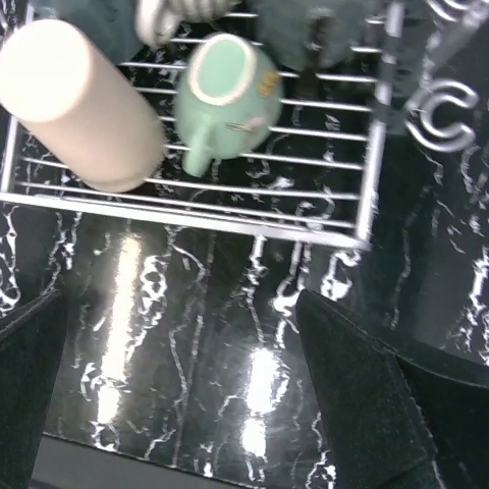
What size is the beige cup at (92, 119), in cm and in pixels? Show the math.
Real span ≈ 13.9 cm
Endpoints: (9, 36), (149, 176)
Span in the image = √((149 − 9)² + (176 − 36)²) = 198 px
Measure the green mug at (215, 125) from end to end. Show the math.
Real span ≈ 9.9 cm
Endpoints: (191, 174), (255, 47)
Span in the image = √((255 − 191)² + (174 − 47)²) = 142 px
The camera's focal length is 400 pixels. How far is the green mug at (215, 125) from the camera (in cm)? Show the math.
Depth = focal length × real span ÷ span in the image = 400 × 9.9 ÷ 142 = 27.9 cm
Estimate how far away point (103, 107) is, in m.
0.239
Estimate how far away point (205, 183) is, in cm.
38.2
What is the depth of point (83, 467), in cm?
40.3
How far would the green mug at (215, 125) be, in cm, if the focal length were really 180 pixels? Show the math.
Depth = focal length × real span ÷ span in the image = 180 × 9.9 ÷ 142 = 12.5 cm
